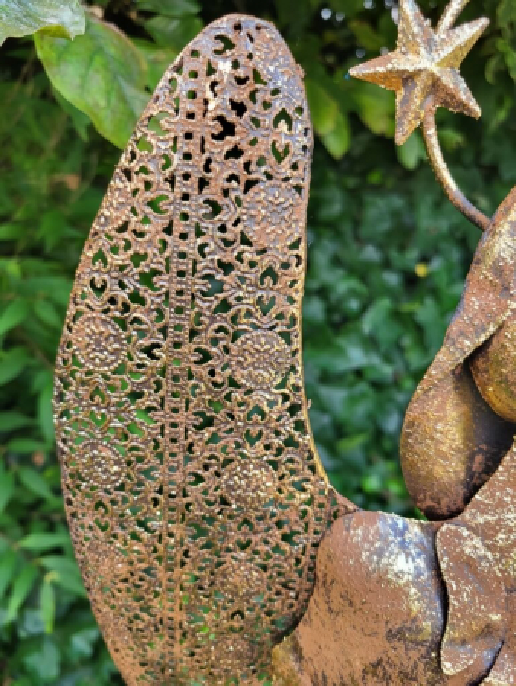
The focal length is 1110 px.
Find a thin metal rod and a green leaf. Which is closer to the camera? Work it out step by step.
Thin metal rod: pixel (448, 174), depth ≈ 44.2 cm
Green leaf: pixel (98, 76), depth ≈ 51.5 cm
Compare the depths: 44.2 < 51.5
Closer: thin metal rod
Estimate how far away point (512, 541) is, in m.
0.43
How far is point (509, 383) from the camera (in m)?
0.43
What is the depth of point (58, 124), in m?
0.62
